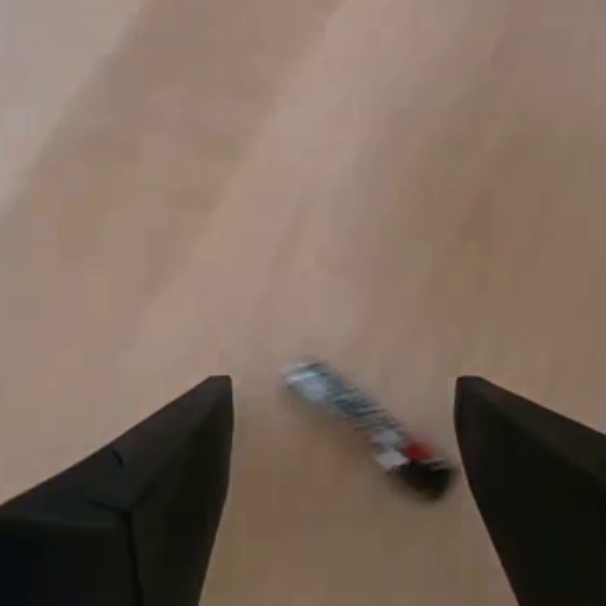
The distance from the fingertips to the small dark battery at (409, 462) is 2.4 centimeters.
